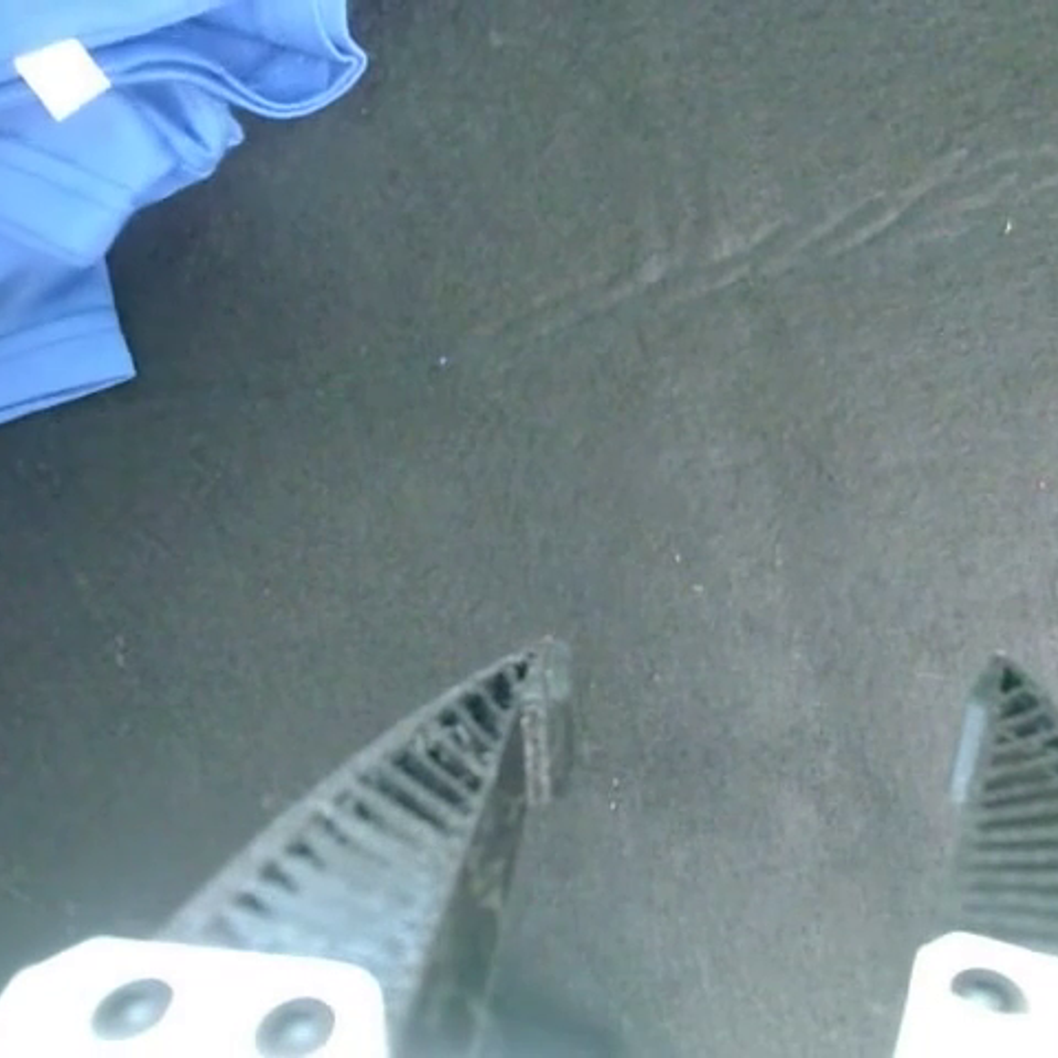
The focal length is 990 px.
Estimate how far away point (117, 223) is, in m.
0.228
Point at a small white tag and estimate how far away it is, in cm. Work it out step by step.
Location: (60, 78)
Endpoints: (36, 93), (89, 53)
Size in pixels = √((89 - 36)² + (93 - 53)²) = 66 px
Actual size ≈ 1.4 cm
Depth = focal length · actual size / size in pixels = 990 · 1.4 / 66 = 21.0 cm
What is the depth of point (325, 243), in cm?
25.1
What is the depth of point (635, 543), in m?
0.259
